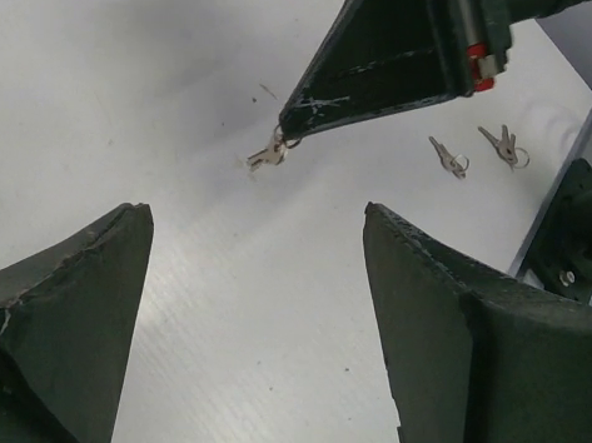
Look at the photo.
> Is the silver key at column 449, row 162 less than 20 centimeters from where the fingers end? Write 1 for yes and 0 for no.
0
